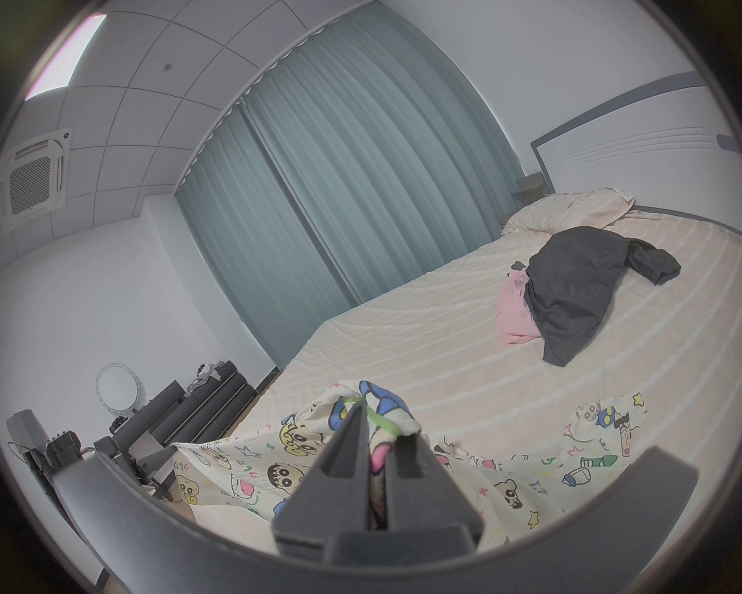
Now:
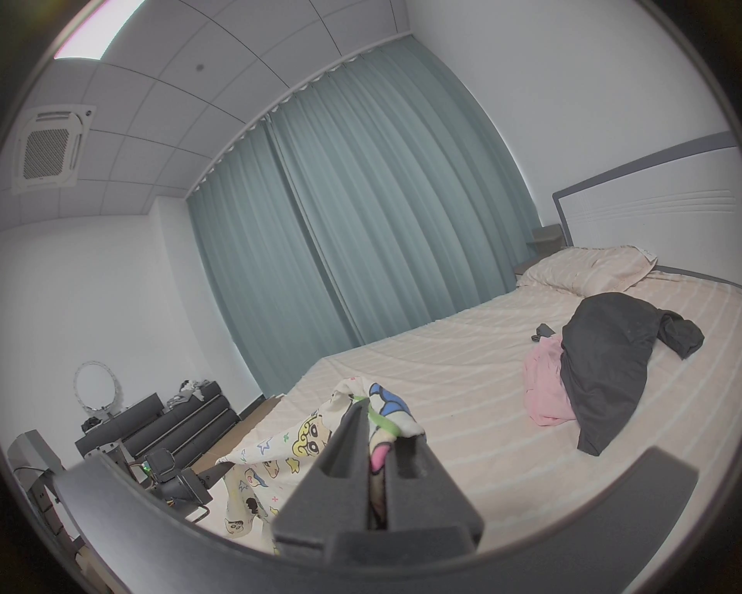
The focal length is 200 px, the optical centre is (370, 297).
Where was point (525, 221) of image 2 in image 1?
[508, 173]
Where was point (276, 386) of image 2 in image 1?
[287, 356]
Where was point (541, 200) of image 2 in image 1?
[521, 150]
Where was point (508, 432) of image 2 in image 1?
[480, 351]
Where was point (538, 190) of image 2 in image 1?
[517, 140]
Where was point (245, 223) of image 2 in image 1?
[236, 206]
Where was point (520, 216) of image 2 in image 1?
[502, 167]
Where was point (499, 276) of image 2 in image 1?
[485, 227]
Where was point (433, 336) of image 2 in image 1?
[422, 286]
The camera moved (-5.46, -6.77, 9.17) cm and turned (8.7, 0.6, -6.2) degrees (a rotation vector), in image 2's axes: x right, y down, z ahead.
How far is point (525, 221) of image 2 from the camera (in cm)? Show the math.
In image 1: (508, 173)
Lens distortion: too large to triangulate
Estimated depth: about 127.6 cm
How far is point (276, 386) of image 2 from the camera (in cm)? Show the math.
In image 1: (287, 356)
Lens distortion: too large to triangulate
Estimated depth: about 207.7 cm
